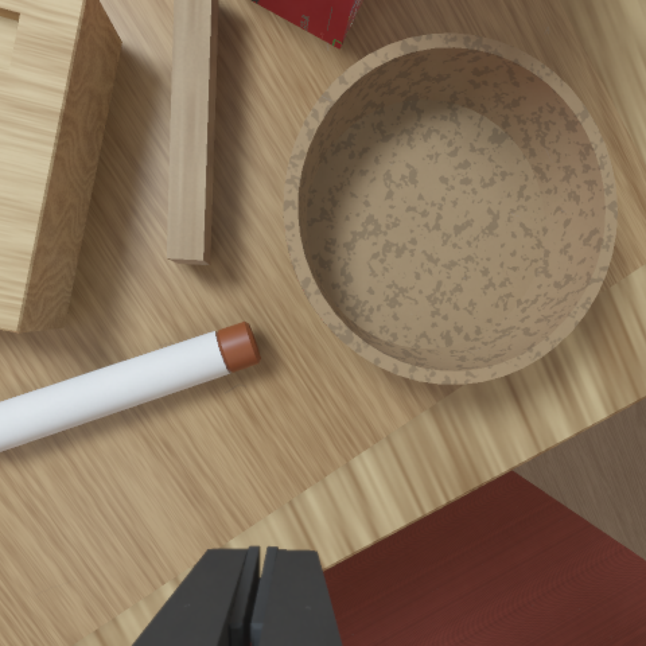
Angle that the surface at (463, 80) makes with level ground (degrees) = 78
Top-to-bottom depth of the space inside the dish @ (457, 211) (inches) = 0.9
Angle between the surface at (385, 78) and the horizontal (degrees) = 81
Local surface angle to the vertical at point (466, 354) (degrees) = 13
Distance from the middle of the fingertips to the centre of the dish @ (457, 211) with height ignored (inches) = 3.4
